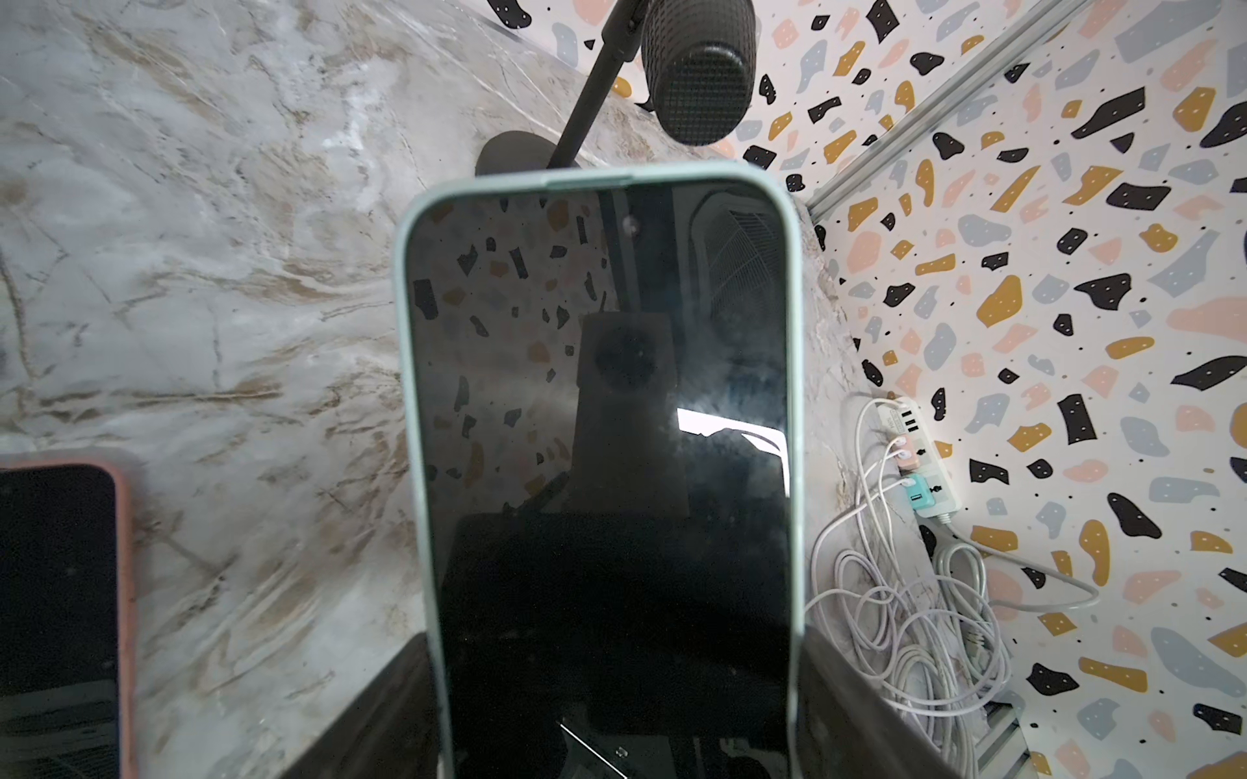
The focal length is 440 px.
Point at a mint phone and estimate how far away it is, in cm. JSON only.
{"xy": [599, 296], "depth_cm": 7.8}
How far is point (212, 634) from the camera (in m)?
0.180
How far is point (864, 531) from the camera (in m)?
0.481
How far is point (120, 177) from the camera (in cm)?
21.5
